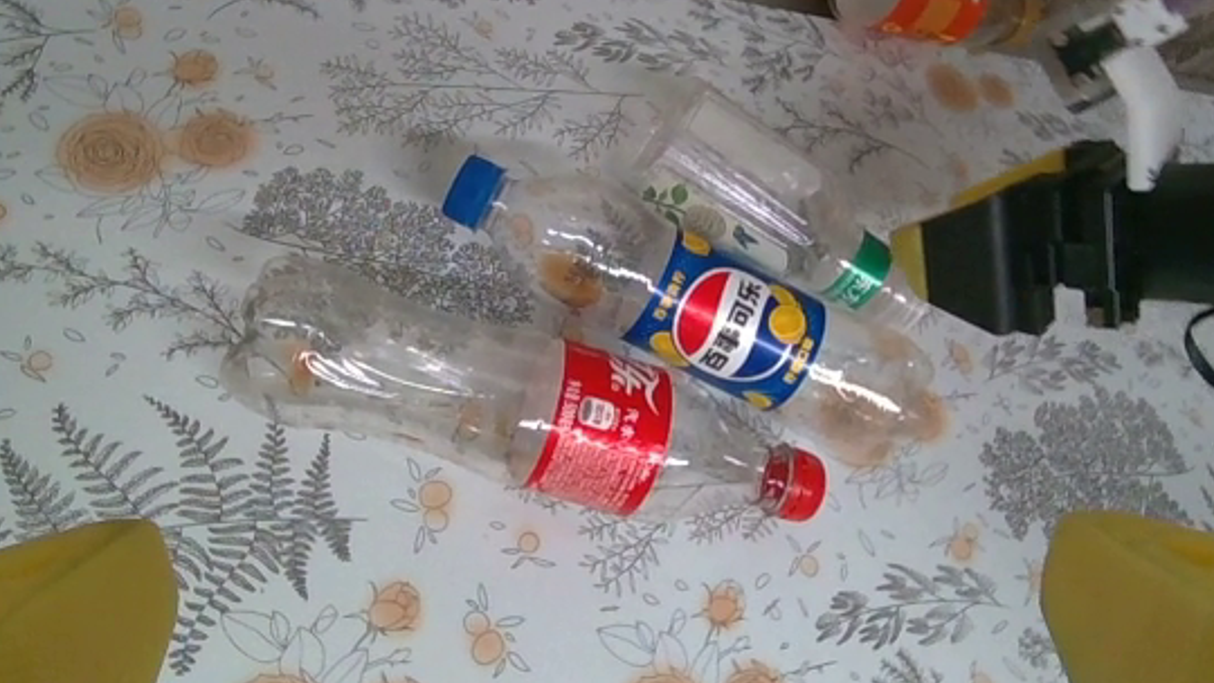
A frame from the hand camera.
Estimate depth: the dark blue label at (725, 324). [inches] Roughly 14.6 in.
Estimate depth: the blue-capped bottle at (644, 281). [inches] Roughly 14.6 in.
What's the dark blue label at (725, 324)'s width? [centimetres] Roughly 5.2 cm.
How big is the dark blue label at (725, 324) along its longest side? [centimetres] Roughly 7.5 cm.
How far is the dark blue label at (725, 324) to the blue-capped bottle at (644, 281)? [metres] Roughly 0.039 m.
